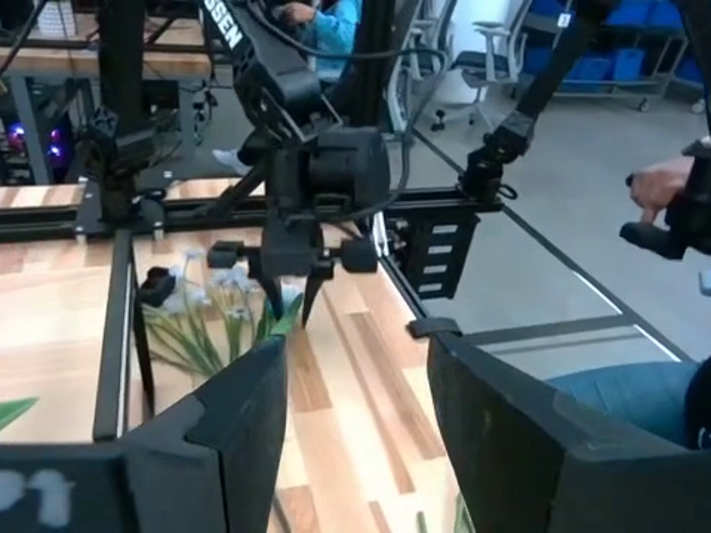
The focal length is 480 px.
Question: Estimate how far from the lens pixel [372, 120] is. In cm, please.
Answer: About 71.3 cm.

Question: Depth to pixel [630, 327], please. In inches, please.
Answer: About 82.3 in.

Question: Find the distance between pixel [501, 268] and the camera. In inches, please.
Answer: About 93.6 in.

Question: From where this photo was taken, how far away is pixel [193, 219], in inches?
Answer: About 28.1 in.

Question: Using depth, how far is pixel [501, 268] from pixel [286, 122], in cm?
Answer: About 208.1 cm.

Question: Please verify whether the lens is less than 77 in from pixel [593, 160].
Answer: Nope.

